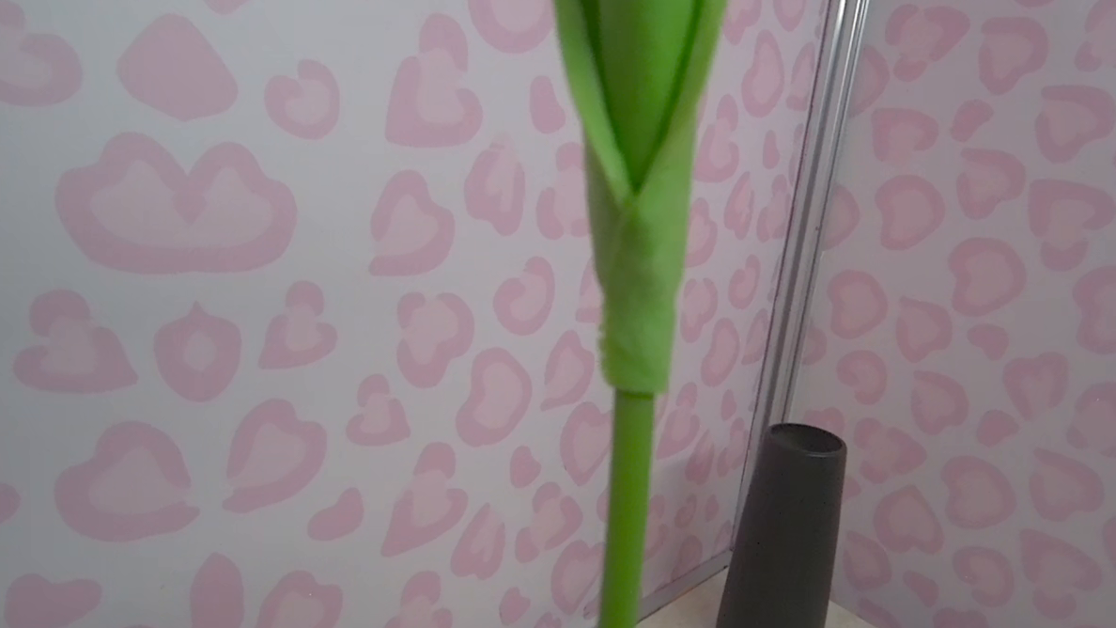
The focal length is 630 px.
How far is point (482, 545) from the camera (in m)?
0.51
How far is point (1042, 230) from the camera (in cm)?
58.8
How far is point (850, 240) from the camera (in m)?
0.71
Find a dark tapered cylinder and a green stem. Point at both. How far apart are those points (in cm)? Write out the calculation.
Dark tapered cylinder: at (784, 554), depth: about 55.2 cm
Green stem: at (634, 409), depth: about 7.0 cm
Offset in the image plane: about 21.6 cm
Depth offset = 55.2 - 7.0 = 48.2 cm
Total distance = sqrt(offset in the image plane^2 + depth offset^2) = sqrt(21.6^2 + 48.2^2) = 52.8 cm
